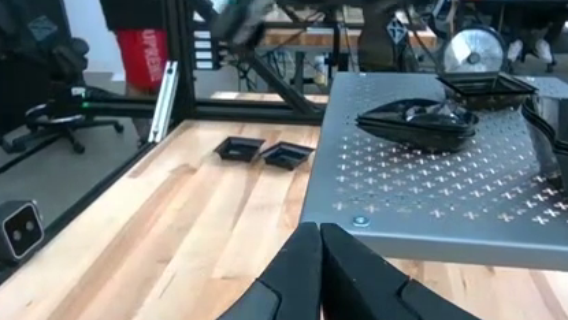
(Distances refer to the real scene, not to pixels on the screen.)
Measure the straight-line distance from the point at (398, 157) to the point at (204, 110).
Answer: 58.4 centimetres.
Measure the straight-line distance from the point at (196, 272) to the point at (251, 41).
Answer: 21.8 centimetres.
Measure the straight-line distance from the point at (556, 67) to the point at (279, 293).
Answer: 456.4 centimetres.
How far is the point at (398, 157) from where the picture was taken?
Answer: 26.9 centimetres.
